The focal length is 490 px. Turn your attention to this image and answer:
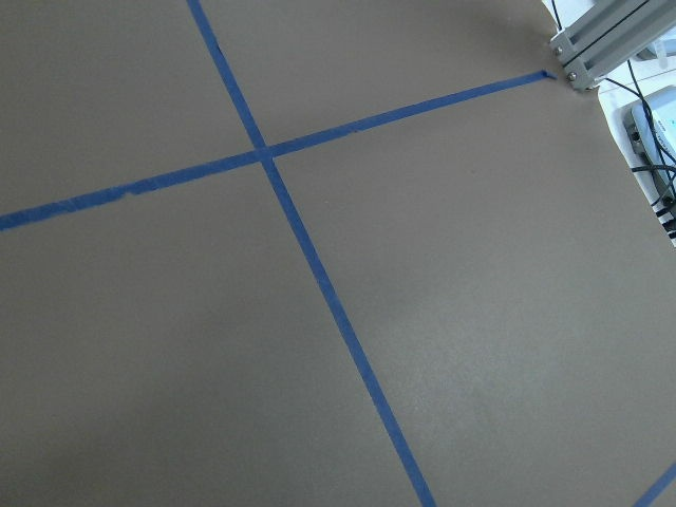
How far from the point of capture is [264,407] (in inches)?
12.67

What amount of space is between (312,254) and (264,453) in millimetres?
141

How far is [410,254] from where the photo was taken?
40.0cm

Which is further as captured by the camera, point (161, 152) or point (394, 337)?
point (394, 337)

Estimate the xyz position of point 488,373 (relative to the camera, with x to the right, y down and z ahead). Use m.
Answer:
(0.121, 0.098, 0.396)

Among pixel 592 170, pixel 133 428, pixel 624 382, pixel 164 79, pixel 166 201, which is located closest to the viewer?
pixel 133 428

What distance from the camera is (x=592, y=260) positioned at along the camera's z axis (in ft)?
1.575

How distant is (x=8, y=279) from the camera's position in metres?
0.287

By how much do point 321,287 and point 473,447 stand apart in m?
0.168

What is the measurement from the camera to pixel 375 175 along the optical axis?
40.9 centimetres

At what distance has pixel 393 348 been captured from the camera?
0.370 meters

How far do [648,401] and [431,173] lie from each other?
0.968 feet

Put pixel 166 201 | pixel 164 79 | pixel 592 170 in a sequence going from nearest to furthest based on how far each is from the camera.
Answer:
pixel 166 201
pixel 164 79
pixel 592 170

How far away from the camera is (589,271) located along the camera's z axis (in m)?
0.474

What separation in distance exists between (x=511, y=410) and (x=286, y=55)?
0.346m

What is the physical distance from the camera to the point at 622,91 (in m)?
0.748

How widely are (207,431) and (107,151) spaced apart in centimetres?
19.6

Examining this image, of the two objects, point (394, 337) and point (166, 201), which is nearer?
point (166, 201)

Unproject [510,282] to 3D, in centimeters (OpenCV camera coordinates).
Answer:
(15.2, 2.7, 43.2)

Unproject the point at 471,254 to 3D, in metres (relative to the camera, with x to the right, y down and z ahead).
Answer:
(0.115, 0.002, 0.425)

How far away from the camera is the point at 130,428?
289 mm

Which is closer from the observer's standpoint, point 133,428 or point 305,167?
point 133,428

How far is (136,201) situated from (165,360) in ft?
0.355
